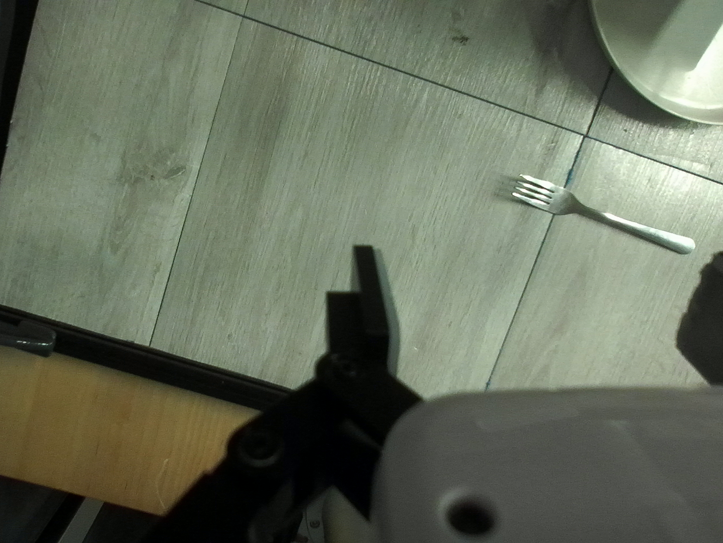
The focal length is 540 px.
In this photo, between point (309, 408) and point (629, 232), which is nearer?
point (309, 408)

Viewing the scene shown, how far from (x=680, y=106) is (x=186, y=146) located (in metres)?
0.424

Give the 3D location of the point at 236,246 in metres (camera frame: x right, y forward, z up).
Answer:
(-0.109, 0.463, 0.022)

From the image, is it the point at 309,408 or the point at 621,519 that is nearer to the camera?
the point at 621,519

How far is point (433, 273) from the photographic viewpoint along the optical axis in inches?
19.27

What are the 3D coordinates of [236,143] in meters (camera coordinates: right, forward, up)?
(-0.106, 0.448, 0.107)

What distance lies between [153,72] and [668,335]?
51.3cm

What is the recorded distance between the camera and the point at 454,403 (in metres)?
0.081

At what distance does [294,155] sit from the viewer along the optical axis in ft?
1.495

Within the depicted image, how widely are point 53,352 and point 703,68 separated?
1.987ft

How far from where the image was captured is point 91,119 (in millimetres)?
430

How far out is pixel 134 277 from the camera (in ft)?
1.497

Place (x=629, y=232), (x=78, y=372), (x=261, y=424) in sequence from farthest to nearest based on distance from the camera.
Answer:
(x=629, y=232) → (x=78, y=372) → (x=261, y=424)

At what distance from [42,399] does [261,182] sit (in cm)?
27.9

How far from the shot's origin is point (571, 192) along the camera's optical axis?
1.613 ft

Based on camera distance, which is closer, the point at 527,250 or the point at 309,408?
the point at 309,408

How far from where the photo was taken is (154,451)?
1.600 feet

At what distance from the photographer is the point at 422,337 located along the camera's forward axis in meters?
0.499

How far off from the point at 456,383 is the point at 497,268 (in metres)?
0.113

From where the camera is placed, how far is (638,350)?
52.7cm

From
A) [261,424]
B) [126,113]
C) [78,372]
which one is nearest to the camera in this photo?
[261,424]

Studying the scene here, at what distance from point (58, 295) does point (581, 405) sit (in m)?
0.473

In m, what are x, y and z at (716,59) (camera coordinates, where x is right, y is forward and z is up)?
(0.300, 0.487, 0.180)
